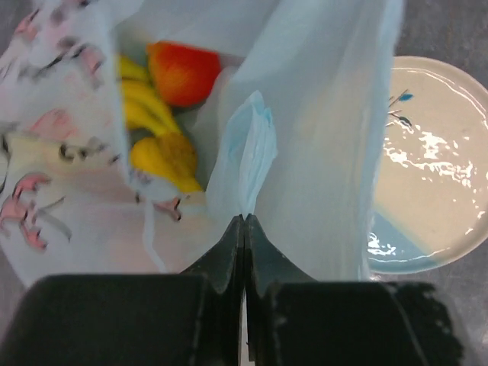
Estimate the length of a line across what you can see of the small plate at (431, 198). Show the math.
Actual size ≈ 19.7 cm
Edges: (423, 270), (452, 66)
Size in the image = √((452 − 423)² + (270 − 66)²) = 206 px
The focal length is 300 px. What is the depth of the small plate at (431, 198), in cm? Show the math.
Depth = focal length × actual size ÷ size in the image = 300 × 19.7 ÷ 206 = 28.7 cm
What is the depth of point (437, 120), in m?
0.28
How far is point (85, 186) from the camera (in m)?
0.24
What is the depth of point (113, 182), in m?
0.25
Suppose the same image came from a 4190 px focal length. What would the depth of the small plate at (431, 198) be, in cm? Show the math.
Depth = focal length × actual size ÷ size in the image = 4190 × 19.7 ÷ 206 = 400.7 cm
